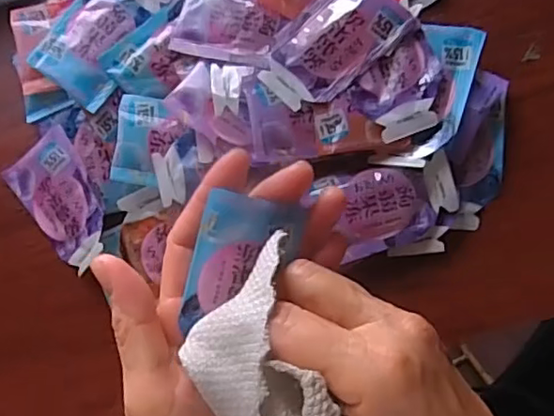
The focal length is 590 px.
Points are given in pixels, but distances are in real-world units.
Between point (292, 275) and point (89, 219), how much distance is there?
0.152 metres

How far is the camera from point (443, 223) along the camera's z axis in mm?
308

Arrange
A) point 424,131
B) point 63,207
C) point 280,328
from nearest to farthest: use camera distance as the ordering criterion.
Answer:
point 280,328 < point 424,131 < point 63,207

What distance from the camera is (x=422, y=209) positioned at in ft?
1.013

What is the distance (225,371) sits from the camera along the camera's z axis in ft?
0.711

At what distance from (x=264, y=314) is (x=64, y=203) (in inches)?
6.90

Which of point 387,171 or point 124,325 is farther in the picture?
point 387,171

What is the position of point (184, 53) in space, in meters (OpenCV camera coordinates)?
(-0.051, -0.083, 0.331)

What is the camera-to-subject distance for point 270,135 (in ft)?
1.003

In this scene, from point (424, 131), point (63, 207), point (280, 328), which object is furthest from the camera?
point (63, 207)

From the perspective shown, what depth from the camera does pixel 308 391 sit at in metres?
0.203

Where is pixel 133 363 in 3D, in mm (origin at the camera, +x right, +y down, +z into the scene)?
(-56, 61, 224)

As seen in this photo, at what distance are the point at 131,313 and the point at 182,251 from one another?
3.7 cm

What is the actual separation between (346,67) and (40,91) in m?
0.172

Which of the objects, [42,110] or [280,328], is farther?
[42,110]

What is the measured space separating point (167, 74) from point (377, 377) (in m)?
0.207

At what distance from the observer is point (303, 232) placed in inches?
10.04

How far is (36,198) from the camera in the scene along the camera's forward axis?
344 millimetres

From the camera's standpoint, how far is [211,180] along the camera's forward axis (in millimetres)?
244

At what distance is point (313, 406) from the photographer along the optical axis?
20.2 cm

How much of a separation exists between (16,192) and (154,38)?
0.121 meters

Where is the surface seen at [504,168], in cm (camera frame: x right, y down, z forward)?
(11.9, -2.0, 31.3)

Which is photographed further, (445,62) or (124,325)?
(445,62)
